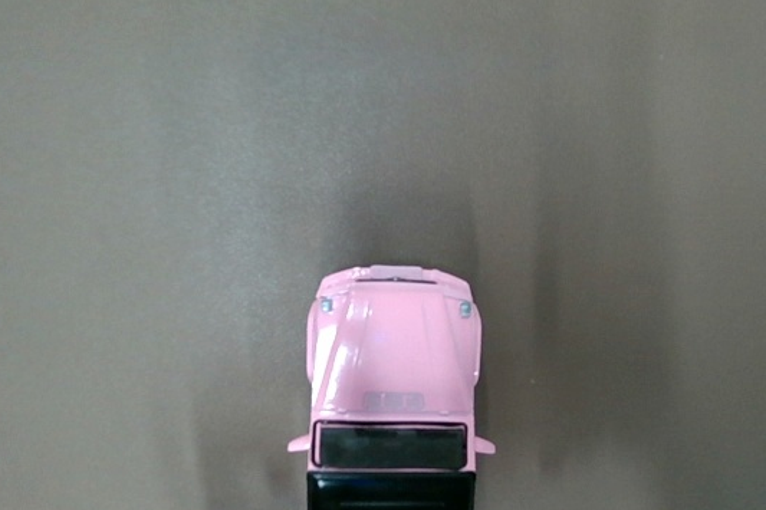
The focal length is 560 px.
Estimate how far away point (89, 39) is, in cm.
17.1
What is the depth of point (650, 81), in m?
0.182
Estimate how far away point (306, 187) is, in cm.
18.0
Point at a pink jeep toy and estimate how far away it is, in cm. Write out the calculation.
Pixel: (391, 450)
Edges: (308, 464), (474, 464)
Size in the image = 474 - 308 = 166 px
Real size ≈ 4.4 cm
Distance from the camera = focal length * real size / size in the image = 560 * 4.4 / 166 = 14.8 cm
